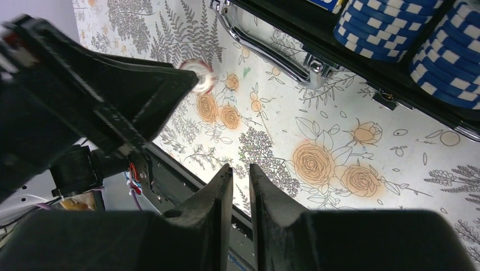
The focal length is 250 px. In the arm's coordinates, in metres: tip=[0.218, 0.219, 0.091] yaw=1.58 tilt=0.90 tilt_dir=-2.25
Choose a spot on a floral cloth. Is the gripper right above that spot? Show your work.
Floral cloth: pixel (352, 155)
Where the gripper would land: (313, 133)
Offset right in the image ≈ 0.035 m
Offset up in the image ≈ -0.010 m
Image right, in the arm's axes = (cos(yaw), sin(yaw)) = (cos(1.58), sin(1.58)) = (-0.009, 1.000)
Image up, in the arm's axes = (-sin(yaw), cos(yaw)) = (-1.000, -0.009)
Move = offset right · image right + offset up · image up = 0.035 · (-0.009, 1.000) + (-0.010) · (-1.000, -0.009) = (0.010, 0.035) m
Goal = tip + move = (0.218, 0.219) + (0.010, 0.035) = (0.228, 0.254) m
Length of the move = √(0.010² + 0.035²) = 0.036 m
Lined up (within 0.02 m)? 0.036 ≥ 0.02, so no
